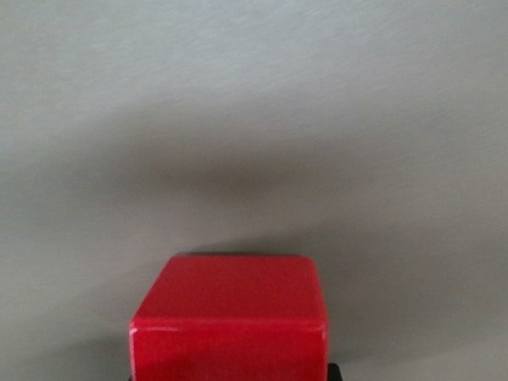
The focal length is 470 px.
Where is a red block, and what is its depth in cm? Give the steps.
Position in the image: (229, 329)
Edge pixels: (133, 371), (325, 371)
Size in pixels = 325 - 133 = 192 px
Real size ≈ 4.9 cm
Distance from the camera = focal length × real size / size in pixels = 470 × 4.9 / 192 = 12.0 cm
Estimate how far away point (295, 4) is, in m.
0.144
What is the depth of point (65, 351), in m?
0.168
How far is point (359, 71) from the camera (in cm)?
15.0
